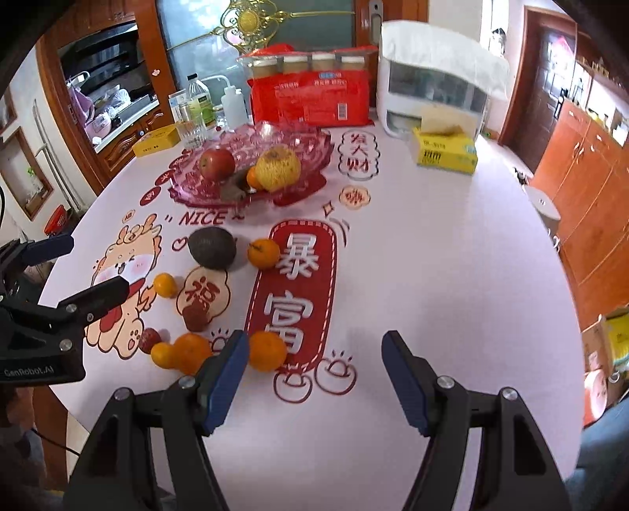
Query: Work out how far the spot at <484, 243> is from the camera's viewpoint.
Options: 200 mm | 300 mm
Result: 300 mm
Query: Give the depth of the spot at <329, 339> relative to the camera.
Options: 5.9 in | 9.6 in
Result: 9.6 in
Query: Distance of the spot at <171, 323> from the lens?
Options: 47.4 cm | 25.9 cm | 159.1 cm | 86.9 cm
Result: 25.9 cm
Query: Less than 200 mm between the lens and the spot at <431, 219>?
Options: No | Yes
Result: No
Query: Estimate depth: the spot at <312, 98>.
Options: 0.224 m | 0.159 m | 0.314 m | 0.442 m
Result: 0.442 m
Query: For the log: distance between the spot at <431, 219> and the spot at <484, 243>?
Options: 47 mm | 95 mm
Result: 95 mm
